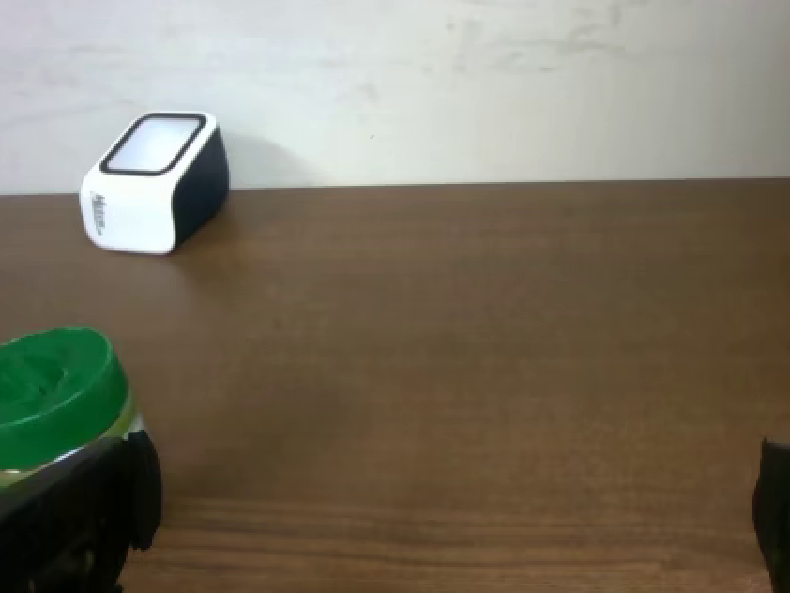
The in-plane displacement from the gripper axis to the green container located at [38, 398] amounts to 16.2 cm left and 8.3 cm down.
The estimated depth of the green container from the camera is 24.4 cm.
